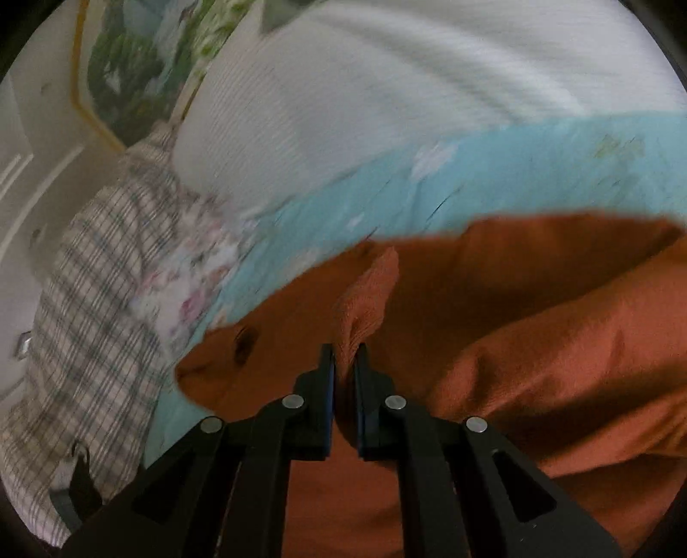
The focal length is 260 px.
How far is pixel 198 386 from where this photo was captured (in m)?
0.348

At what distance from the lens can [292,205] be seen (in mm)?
511

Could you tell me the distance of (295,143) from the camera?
0.403 meters

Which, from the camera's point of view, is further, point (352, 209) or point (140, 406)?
point (140, 406)

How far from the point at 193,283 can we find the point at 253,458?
61.5 cm

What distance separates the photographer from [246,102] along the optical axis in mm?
351

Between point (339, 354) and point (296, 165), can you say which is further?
point (296, 165)

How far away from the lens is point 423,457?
0.053 m

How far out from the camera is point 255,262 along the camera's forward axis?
0.508 metres

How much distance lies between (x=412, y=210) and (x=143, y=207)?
69.9 centimetres

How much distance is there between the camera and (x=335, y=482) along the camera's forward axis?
0.536ft

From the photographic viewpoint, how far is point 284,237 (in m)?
0.464

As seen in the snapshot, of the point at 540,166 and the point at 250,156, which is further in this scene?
the point at 250,156

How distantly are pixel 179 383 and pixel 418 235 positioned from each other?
436 mm

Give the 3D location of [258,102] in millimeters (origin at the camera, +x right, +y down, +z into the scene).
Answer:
(-134, -296, 346)

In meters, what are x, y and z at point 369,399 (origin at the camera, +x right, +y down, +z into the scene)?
(0.009, 0.038, 0.080)

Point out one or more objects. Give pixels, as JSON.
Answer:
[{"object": "checked blanket", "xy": [86, 300]}]

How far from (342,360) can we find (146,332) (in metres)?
0.697
